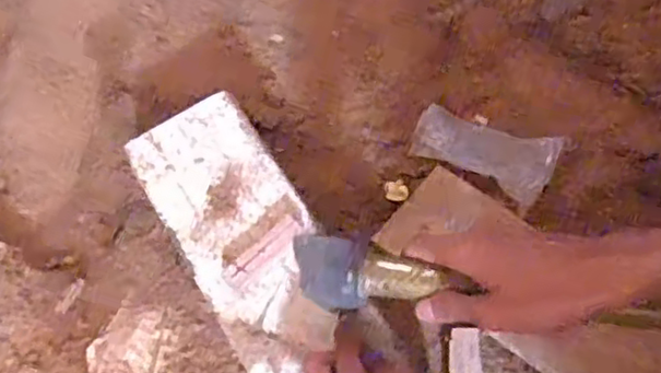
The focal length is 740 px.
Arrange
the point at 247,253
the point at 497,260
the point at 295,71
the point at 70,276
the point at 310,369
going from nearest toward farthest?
the point at 497,260
the point at 310,369
the point at 247,253
the point at 70,276
the point at 295,71

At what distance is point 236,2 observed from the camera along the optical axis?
33.00 inches

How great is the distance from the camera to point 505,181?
684 mm

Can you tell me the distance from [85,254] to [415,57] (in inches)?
15.15

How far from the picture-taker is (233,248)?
2.082 feet

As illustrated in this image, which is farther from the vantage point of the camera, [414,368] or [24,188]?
[24,188]

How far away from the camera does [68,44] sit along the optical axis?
809 millimetres

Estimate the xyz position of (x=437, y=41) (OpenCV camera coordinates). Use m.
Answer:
(0.113, -0.154, 0.791)

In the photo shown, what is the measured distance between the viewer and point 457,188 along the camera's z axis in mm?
688

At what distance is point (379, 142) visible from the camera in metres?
0.733

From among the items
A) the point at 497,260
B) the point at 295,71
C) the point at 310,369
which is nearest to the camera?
the point at 497,260

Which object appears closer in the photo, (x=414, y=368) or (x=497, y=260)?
(x=497, y=260)

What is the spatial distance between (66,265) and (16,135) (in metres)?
0.159

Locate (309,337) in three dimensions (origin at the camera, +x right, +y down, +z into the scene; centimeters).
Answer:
(-1.7, 12.2, 60.0)

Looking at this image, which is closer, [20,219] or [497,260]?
[497,260]

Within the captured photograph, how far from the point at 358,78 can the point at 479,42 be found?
0.131 metres

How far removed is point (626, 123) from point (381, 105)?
23.8 centimetres

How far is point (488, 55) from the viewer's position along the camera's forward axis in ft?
2.527

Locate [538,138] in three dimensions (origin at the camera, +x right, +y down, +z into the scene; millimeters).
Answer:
(195, -45, 698)

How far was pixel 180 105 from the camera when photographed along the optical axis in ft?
2.577

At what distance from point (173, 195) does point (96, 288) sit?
0.117 m

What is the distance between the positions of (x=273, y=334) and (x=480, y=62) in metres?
0.358

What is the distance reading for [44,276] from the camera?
0.690 metres
